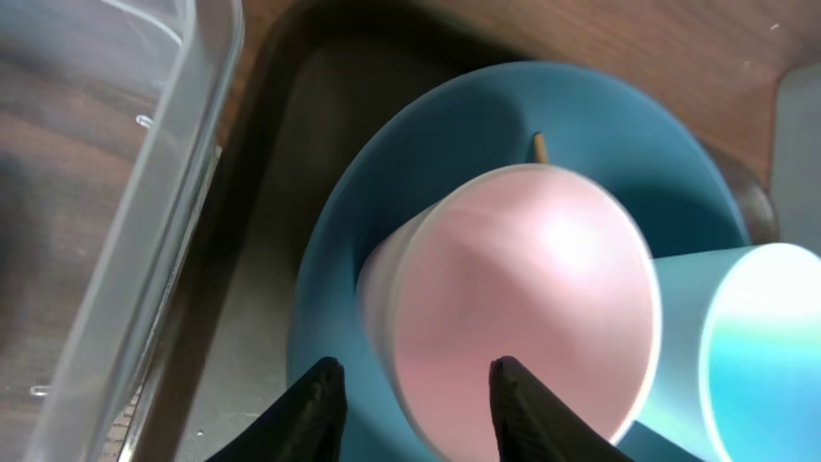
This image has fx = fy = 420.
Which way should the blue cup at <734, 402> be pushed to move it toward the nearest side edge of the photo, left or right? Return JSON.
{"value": "right"}
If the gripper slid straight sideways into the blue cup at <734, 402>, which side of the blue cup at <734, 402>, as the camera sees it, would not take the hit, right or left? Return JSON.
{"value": "right"}
